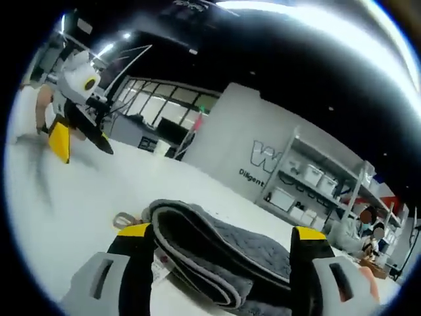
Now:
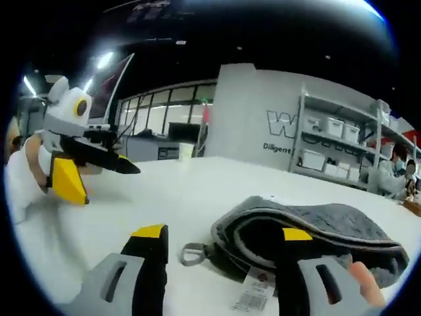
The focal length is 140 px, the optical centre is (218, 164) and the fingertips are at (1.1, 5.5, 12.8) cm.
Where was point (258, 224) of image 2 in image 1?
[171, 216]
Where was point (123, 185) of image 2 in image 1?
[97, 158]
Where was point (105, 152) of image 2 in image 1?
[94, 126]
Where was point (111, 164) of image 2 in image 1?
[94, 137]
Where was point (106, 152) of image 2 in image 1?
[94, 126]
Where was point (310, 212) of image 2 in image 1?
[225, 228]
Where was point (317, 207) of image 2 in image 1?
[238, 229]
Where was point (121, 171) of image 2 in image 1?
[99, 146]
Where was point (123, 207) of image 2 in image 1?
[93, 175]
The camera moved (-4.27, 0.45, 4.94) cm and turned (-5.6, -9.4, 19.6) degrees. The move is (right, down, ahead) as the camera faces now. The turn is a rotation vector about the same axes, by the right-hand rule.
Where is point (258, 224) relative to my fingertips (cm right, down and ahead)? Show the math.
In image 1: (171, 216)
Lens distortion: too large to triangulate
Depth: about 12.0 cm
Right of the camera: about 3.8 cm
Down from the camera: about 5.7 cm
Offset = (right, down, depth) - fingertips = (3.8, 5.7, 12.0) - (1.1, 5.5, 12.8) = (2.7, 0.2, -0.8) cm
Would closing now pinch that exact spot? maybe
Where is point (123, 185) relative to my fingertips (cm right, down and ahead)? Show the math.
In image 1: (97, 158)
Lens distortion: too large to triangulate
Depth: about 26.1 cm
Right of the camera: about -21.6 cm
Down from the camera: about 4.9 cm
Offset = (right, down, depth) - fingertips = (-21.6, 4.9, 26.1) - (1.1, 5.5, 12.8) = (-22.7, -0.6, 13.3) cm
Would closing now pinch that exact spot? no
